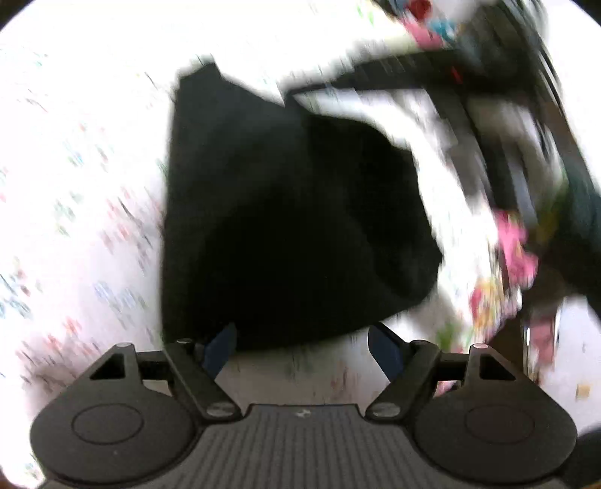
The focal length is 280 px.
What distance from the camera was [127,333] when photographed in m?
0.14

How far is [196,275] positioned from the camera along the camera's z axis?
170mm

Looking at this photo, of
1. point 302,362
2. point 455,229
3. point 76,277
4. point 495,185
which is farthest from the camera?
point 455,229

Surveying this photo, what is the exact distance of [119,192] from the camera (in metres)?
0.15

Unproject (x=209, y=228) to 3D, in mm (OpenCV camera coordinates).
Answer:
(-62, -21, 179)

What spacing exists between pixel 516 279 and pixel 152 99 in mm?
1086

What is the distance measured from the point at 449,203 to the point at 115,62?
599 mm

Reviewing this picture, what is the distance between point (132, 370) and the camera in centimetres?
6.8

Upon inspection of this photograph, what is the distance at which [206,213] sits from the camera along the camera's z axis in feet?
0.59

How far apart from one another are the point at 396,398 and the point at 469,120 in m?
0.18

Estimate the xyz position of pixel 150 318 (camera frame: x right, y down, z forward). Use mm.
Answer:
(-91, 35, 149)

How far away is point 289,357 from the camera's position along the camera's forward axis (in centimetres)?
20.1

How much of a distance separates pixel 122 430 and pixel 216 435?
0.02 m

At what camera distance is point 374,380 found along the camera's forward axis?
25.1cm

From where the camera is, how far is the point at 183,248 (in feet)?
0.55

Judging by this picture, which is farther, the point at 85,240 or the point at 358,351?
the point at 358,351

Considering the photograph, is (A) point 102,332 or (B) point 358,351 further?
(B) point 358,351

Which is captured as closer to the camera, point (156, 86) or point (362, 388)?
point (156, 86)

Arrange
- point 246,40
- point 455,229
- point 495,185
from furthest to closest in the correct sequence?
1. point 455,229
2. point 246,40
3. point 495,185

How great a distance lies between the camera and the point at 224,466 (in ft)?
0.14

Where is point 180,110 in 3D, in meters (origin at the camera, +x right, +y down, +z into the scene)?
(-0.097, -0.118, 0.183)

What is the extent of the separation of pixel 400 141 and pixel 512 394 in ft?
1.54

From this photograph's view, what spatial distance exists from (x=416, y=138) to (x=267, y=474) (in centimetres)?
59.5
